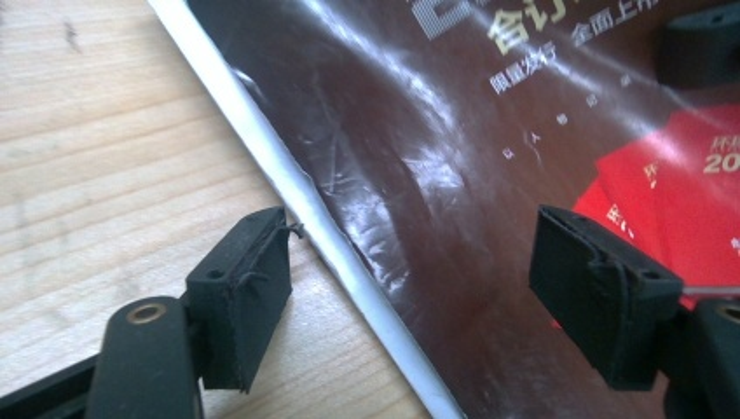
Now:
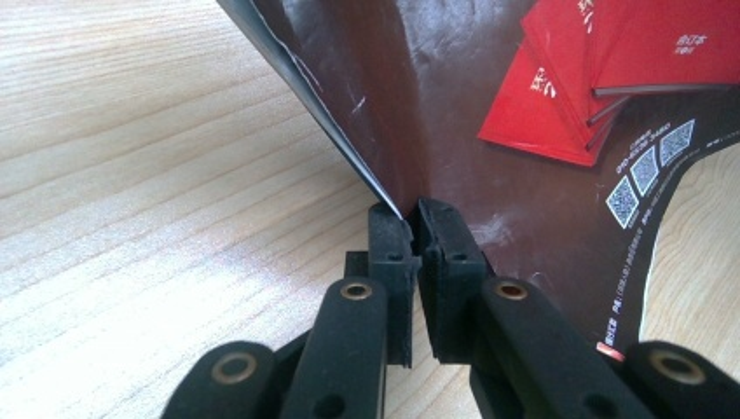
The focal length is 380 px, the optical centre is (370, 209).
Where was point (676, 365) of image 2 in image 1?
on the gripper
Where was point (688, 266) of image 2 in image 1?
out of view
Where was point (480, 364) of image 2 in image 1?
on the gripper
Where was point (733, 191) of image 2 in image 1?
out of view
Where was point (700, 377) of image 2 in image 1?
on the gripper
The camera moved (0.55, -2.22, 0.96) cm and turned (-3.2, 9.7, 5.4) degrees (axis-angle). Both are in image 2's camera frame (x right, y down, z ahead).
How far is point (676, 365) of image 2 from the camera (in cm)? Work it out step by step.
In image 1: it moves with the camera, so can't triangulate
Depth by eye ≈ 5.5 cm
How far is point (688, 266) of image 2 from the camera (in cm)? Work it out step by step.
In image 1: out of view, so can't triangulate
Depth by eye ≈ 16.8 cm
